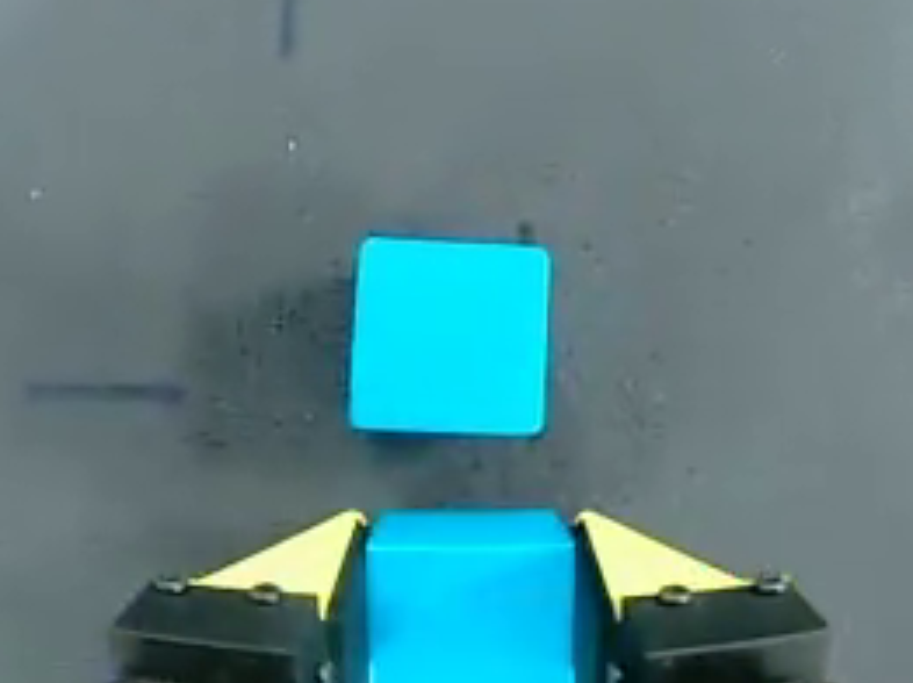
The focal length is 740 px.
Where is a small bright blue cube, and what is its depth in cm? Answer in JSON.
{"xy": [454, 315], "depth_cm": 11.5}
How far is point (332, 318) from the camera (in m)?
0.14
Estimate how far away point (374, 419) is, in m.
0.11
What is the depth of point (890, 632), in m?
0.14
